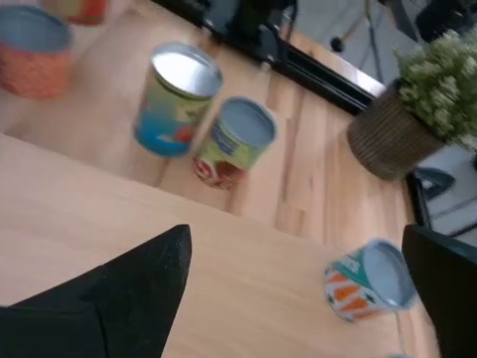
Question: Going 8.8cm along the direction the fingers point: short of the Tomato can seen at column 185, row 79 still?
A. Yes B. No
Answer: A

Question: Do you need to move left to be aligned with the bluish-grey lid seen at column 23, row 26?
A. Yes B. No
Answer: A

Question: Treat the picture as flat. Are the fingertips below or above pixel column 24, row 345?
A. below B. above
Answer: B

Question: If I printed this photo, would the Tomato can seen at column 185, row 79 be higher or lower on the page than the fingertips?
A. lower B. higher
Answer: B

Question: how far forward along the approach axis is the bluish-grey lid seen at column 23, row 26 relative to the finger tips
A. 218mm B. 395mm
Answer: A

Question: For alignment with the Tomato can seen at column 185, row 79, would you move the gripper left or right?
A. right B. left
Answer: B

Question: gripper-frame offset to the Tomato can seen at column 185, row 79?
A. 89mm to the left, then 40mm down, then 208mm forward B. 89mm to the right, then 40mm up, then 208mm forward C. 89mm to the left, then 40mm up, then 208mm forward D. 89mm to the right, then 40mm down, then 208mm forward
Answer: C

